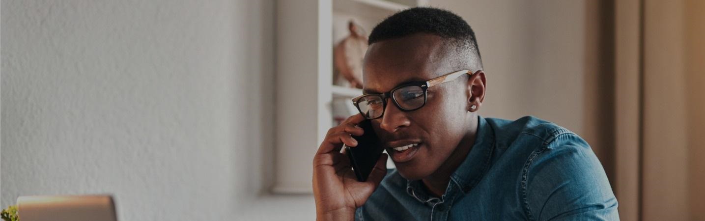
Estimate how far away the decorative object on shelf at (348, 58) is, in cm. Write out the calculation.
Endpoints: (350, 20), (342, 85)
Physical size ≈ 23.2 cm
Size in pixels = √((350 − 342)² + (85 − 20)²) = 65 px
Focal length ≈ 650 px
Distance from the camera = focal length × physical size ÷ size in pixels = 650 × 23.2 ÷ 65 = 232.0 cm
